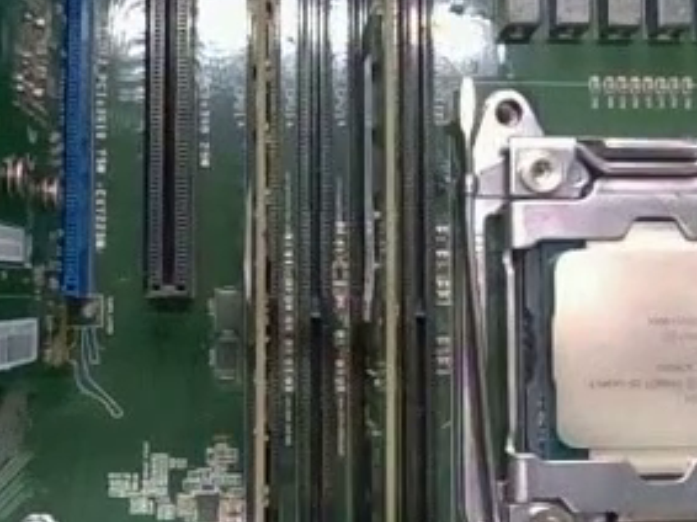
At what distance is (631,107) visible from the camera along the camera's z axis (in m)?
0.200

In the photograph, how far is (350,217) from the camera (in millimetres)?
194

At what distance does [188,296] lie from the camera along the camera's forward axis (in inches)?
7.44

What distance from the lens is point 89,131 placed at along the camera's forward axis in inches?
7.54

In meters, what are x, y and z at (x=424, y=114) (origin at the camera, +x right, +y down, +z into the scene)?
(0.015, -0.029, 0.195)

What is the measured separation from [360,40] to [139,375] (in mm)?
80

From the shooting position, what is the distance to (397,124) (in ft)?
0.642

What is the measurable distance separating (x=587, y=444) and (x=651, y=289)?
0.033 metres

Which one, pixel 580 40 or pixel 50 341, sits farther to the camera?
pixel 580 40

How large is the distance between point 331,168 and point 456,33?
0.126ft

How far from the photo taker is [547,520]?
0.625 feet

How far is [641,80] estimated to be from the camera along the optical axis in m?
0.201

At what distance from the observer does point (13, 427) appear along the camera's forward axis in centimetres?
16.0

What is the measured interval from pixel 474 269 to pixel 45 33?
0.092 m

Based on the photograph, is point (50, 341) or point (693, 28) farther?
point (693, 28)

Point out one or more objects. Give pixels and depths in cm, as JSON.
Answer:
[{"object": "processor socket", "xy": [644, 358], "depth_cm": 19.1}]

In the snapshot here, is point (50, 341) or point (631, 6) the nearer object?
point (50, 341)

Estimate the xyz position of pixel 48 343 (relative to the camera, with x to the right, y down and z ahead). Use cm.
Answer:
(-5.3, 1.4, 17.1)
